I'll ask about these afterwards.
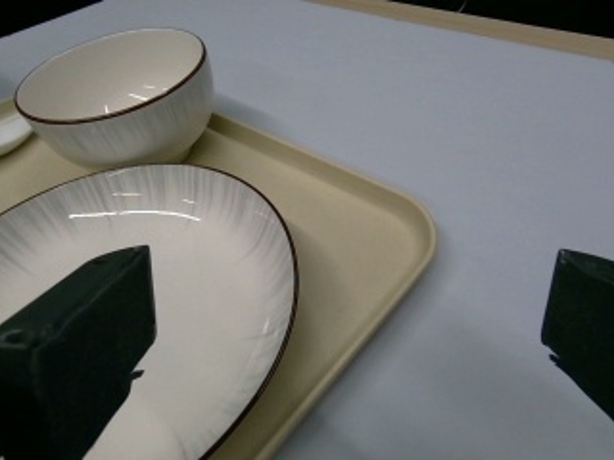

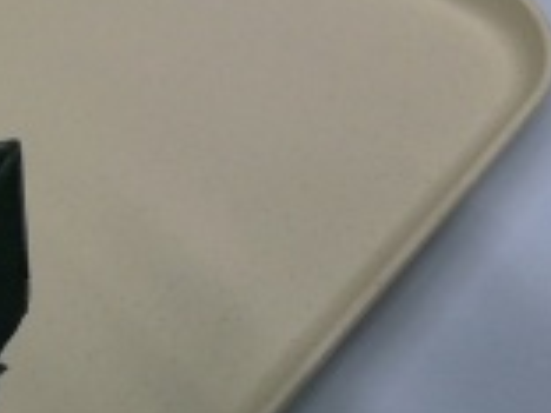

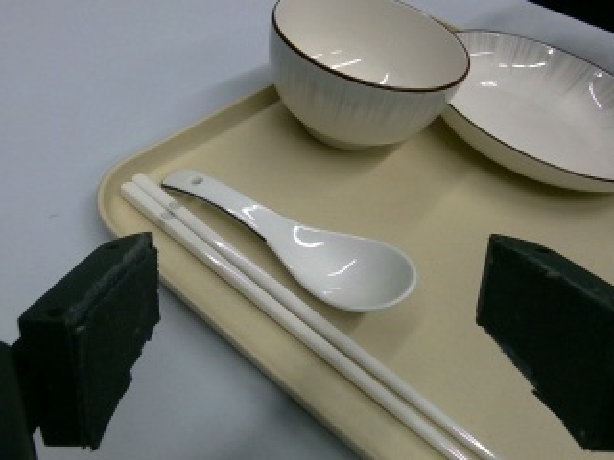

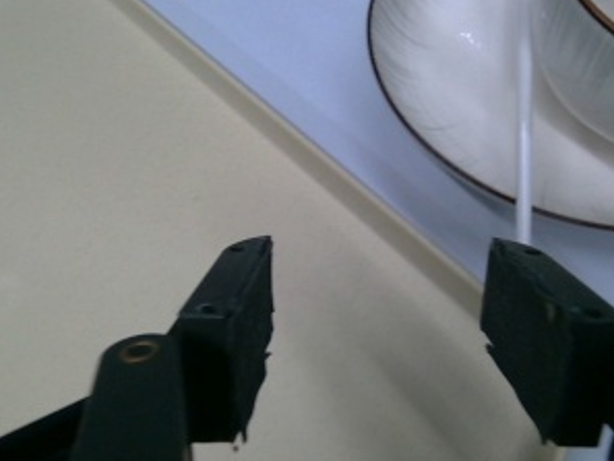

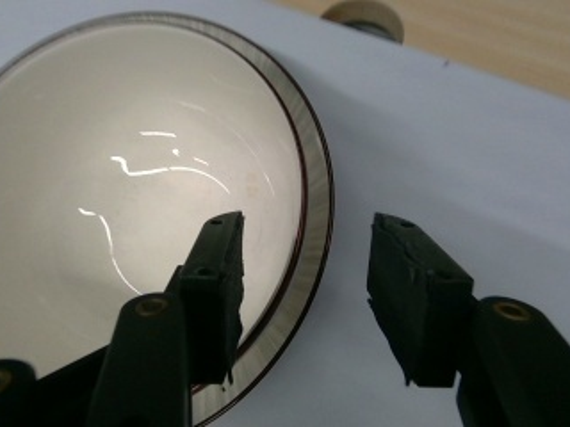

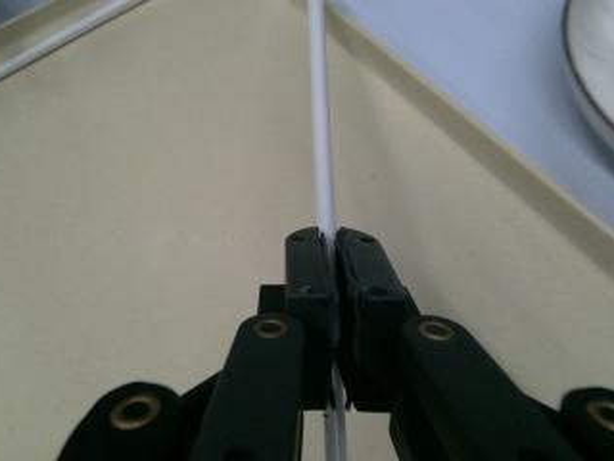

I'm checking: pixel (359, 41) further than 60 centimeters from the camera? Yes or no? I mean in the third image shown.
No
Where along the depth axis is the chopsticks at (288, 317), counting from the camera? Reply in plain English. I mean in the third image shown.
18.3 centimeters or so.
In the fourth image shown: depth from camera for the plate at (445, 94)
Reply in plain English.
Its depth is about 19.1 centimeters.
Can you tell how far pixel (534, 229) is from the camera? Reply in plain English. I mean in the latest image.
Estimated at 17.3 centimeters.
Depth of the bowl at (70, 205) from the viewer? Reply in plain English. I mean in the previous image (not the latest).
It's 18.3 centimeters away.
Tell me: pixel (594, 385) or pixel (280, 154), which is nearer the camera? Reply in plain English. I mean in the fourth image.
Pretty sure it's pixel (594, 385).
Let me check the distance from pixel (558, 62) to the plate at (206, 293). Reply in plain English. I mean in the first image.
I'd say 32.8 centimeters.
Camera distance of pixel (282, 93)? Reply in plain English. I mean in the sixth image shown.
Somewhere near 21.5 centimeters.
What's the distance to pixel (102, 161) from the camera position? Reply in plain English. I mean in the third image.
That's 22.6 centimeters.
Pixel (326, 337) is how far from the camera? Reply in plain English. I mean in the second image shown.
15.9 centimeters from the camera.
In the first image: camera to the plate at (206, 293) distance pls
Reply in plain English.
The depth is 21.0 centimeters.
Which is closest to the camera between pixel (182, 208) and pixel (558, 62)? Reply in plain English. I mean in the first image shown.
Closer: pixel (182, 208)
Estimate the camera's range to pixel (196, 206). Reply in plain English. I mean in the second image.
Somewhere near 18.8 centimeters.
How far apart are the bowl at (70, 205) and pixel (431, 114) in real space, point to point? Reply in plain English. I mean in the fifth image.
Estimated: 17.6 centimeters.
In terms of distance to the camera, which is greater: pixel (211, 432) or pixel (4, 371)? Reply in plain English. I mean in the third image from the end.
Pixel (4, 371) sits farther back.
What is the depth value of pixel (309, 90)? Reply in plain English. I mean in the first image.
Pixel (309, 90) sits about 34.0 centimeters away.
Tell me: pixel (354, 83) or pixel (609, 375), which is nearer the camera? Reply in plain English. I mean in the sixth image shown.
Pretty sure it's pixel (609, 375).
